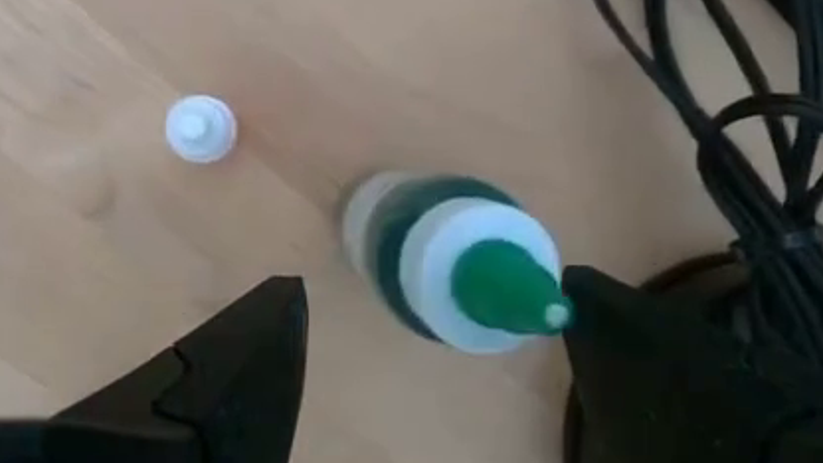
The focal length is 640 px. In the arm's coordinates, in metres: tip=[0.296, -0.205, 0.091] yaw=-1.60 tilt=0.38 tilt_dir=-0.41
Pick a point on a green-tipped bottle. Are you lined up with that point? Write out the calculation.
Green-tipped bottle: at (461, 268)
Going straight down, the gripper lands at: (438, 289)
Offset right in the image ≈ 0.003 m
Offset up in the image ≈ 0.004 m
Image right, in the arm's axes = (cos(yaw), sin(yaw)) = (cos(-1.60), sin(-1.60)) = (-0.029, -1.000)
Image up, in the arm's axes = (-sin(yaw), cos(yaw)) = (1.000, -0.029)
Move = offset right × image right + offset up × image up = 0.003 × (-0.029, -1.000) + 0.004 × (1.000, -0.029) = (0.004, -0.003) m
Target = tip + move = (0.296, -0.205) + (0.004, -0.003) = (0.300, -0.208) m
Length of the move = √(0.004² + (-0.003)²) = 0.005 m
Lined up (within 0.02 m)? 0.005 < 0.02, so yes
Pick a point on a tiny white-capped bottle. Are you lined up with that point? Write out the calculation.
Tiny white-capped bottle: at (198, 127)
Going straight down, the gripper lands at: (438, 289)
Offset right in the image ≈ -0.046 m
Offset up in the image ≈ 0.031 m
Image right, in the arm's axes = (cos(yaw), sin(yaw)) = (cos(-1.60), sin(-1.60)) = (-0.029, -1.000)
Image up, in the arm's axes = (-sin(yaw), cos(yaw)) = (1.000, -0.029)
Move = offset right × image right + offset up × image up = -0.046 × (-0.029, -1.000) + 0.031 × (1.000, -0.029) = (0.032, 0.045) m
Target = tip + move = (0.296, -0.205) + (0.032, 0.045) = (0.328, -0.160) m
Length of the move = √(0.032² + 0.045²) = 0.055 m
Lined up (within 0.02 m)? 0.055 ≥ 0.02, so no
